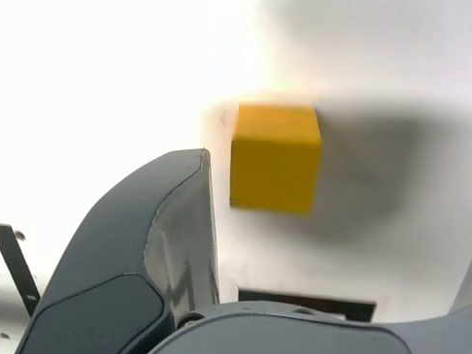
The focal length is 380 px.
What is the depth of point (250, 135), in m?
0.171
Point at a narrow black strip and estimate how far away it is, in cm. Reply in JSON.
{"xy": [4, 235], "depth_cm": 29.1}
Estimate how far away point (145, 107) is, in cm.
21.3
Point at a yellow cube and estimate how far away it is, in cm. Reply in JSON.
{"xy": [276, 143], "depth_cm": 16.9}
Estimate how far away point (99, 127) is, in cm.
22.5
